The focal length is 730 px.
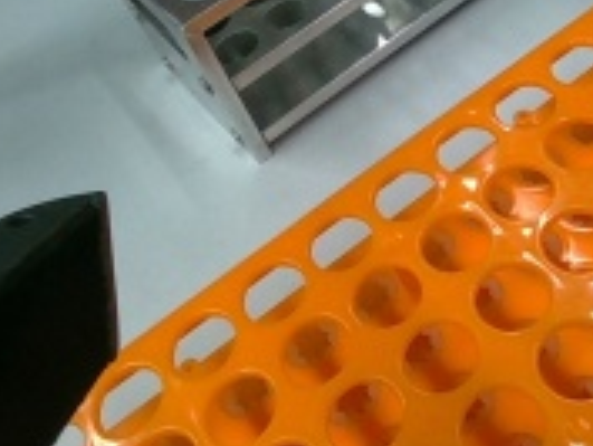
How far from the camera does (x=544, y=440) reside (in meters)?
0.15

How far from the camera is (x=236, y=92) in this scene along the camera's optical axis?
0.900 feet

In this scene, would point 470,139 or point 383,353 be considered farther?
point 470,139

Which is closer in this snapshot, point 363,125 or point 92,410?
point 92,410

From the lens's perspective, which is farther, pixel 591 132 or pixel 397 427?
pixel 591 132

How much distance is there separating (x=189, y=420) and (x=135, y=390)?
27 mm

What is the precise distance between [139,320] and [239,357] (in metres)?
0.10

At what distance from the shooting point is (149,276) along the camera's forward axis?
0.29m

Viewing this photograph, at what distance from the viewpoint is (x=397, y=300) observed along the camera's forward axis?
0.19 meters

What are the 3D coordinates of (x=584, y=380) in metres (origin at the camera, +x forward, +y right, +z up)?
(0.159, 0.064, -0.035)

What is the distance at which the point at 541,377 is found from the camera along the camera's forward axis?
15.8cm

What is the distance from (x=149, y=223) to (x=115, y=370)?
0.359ft

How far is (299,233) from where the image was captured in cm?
20.7

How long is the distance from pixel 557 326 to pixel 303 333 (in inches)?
2.50

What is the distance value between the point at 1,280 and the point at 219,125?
25.3cm

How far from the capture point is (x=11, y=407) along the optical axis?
79 mm

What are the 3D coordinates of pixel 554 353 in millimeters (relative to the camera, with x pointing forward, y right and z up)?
(163, 59, -30)

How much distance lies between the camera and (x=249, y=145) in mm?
296

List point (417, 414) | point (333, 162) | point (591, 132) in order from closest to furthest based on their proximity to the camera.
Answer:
1. point (417, 414)
2. point (591, 132)
3. point (333, 162)

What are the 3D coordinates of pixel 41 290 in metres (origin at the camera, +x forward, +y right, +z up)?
(0.083, -0.027, -0.007)

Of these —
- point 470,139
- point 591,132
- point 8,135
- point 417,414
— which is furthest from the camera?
point 8,135

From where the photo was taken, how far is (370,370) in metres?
0.17

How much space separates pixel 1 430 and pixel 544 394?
0.12 metres
